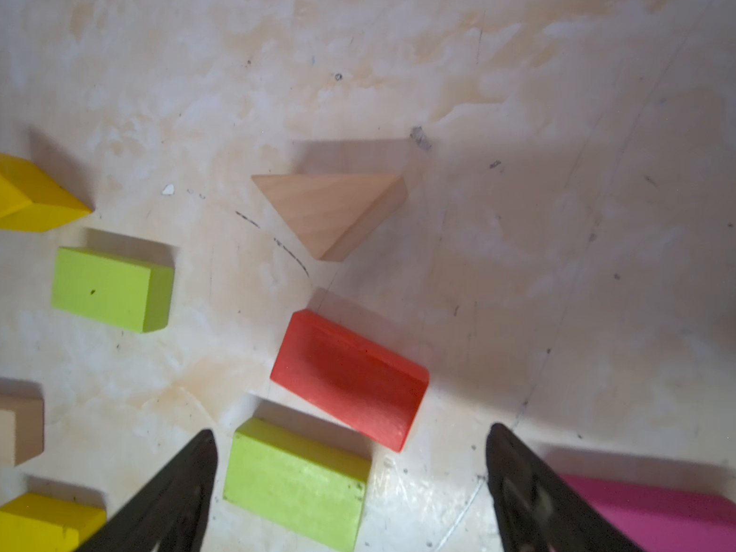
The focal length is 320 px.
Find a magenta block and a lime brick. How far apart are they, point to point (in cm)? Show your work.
Magenta block: pixel (678, 524), depth ≈ 9.9 cm
Lime brick: pixel (300, 482), depth ≈ 13.2 cm
Difference across the image ≈ 12.3 cm
Depth difference = 13.2 - 9.9 = 3.3 cm
Distance = sqrt(difference across the image^2 + depth difference^2) = sqrt(12.3^2 + 3.3^2) = 12.7 cm
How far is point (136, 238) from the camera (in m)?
0.168
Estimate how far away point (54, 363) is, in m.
0.182
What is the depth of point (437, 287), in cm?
13.2
